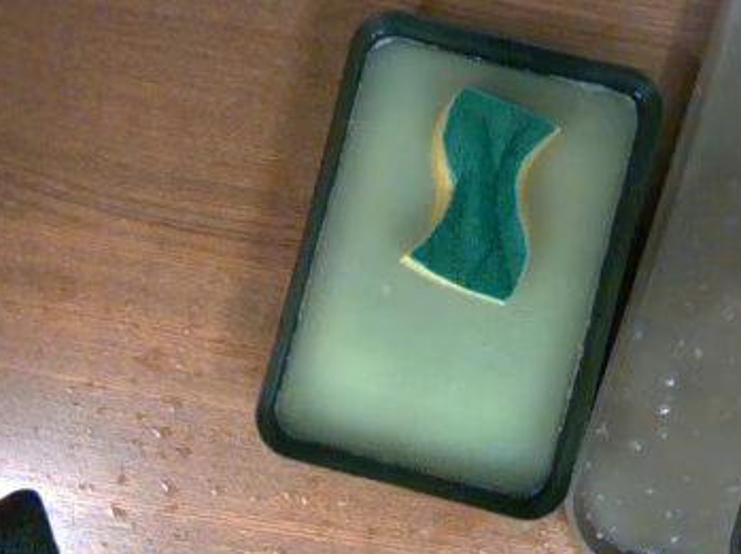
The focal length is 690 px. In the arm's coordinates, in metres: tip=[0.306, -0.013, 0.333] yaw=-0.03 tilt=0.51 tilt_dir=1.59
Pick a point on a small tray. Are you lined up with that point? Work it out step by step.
Small tray: at (283, 353)
Where the gripper would land: (411, 361)
Gap right in the picture ~ -0.080 m
Gap up in the picture ~ 0.005 m
Picture right, in the arm's axes = (cos(yaw), sin(yaw)) = (cos(-0.03), sin(-0.03)) = (1.000, -0.030)
Picture up, in the arm's axes = (-sin(yaw), cos(yaw)) = (0.030, 1.000)
Move = gap right * picture right + gap up * picture up = -0.080 * (1.000, -0.030) + 0.005 * (0.030, 1.000) = (-0.080, 0.007) m
New position = tip + move = (0.306, -0.013) + (-0.080, 0.007) = (0.226, -0.006) m
Distance to move = sqrt((-0.080)**2 + 0.007**2) = 0.080 m
Lined up (within 0.02 m)? 0.080 >= 0.02, so no
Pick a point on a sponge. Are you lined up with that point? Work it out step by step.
Sponge: at (483, 198)
Where the gripper would land: (411, 361)
Gap right in the picture ~ 0.042 m
Gap up in the picture ~ 0.100 m
Picture right, in the arm's axes = (cos(yaw), sin(yaw)) = (cos(-0.03), sin(-0.03)) = (1.000, -0.030)
Picture up, in the arm's axes = (-sin(yaw), cos(yaw)) = (0.030, 1.000)
Move = gap right * picture right + gap up * picture up = 0.042 * (1.000, -0.030) + 0.100 * (0.030, 1.000) = (0.045, 0.099) m
New position = tip + move = (0.306, -0.013) + (0.045, 0.099) = (0.351, 0.086) m
Distance to move = sqrt(0.045**2 + 0.099**2) = 0.109 m
Lined up (within 0.02 m)? 0.109 >= 0.02, so no
